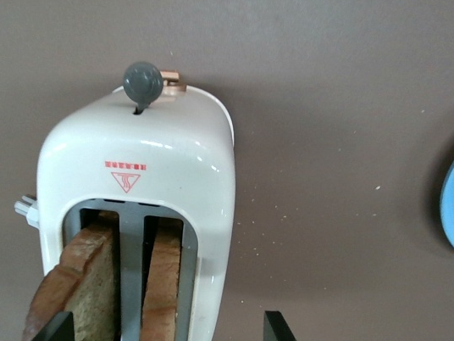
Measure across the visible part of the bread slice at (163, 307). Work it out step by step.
Actual size ~ 1.7 cm
Edge pixels: (143, 305), (175, 309)
Apparent size = sqrt((175 - 143)**2 + (309 - 305)**2) = 32 px
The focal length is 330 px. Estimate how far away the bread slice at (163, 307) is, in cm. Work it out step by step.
Depth = focal length * actual size / apparent size = 330 * 1.7 / 32 = 17.5 cm
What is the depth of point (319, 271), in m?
0.40
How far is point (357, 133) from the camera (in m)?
0.33
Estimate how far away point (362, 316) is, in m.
0.42
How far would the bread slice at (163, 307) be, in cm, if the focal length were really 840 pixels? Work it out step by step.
Depth = focal length * actual size / apparent size = 840 * 1.7 / 32 = 44.6 cm
